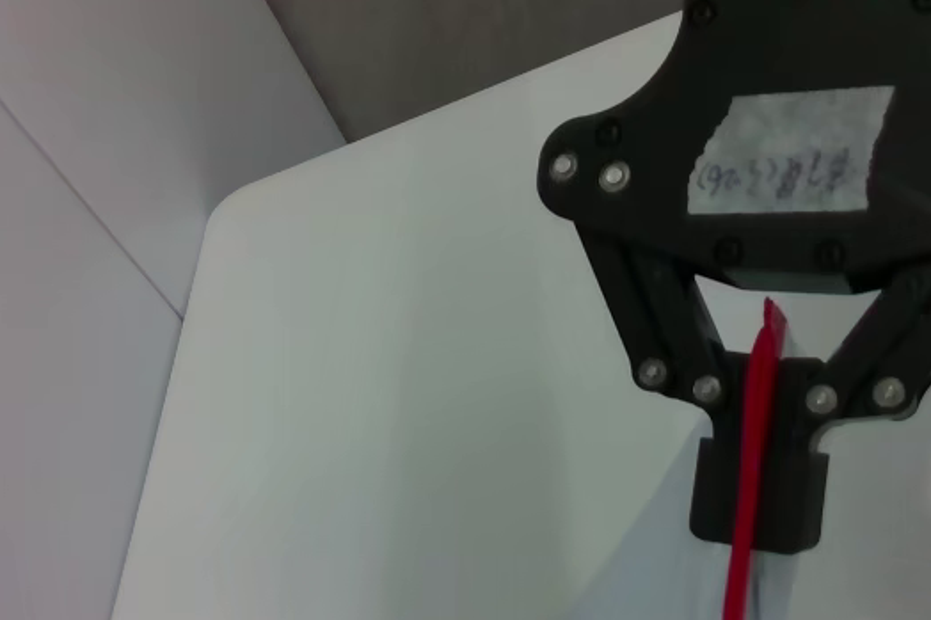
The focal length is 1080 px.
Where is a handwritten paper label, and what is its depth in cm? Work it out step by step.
Location: (784, 151)
Edge pixels: (789, 94), (791, 211)
Apparent span = √((791 − 789)² + (211 − 94)²) = 117 px
True span ≈ 1.3 cm
Depth = focal length × true span / apparent span = 1080 × 1.3 / 117 = 12.0 cm
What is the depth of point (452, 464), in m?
0.470
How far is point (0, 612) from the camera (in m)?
0.466
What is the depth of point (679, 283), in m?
0.136
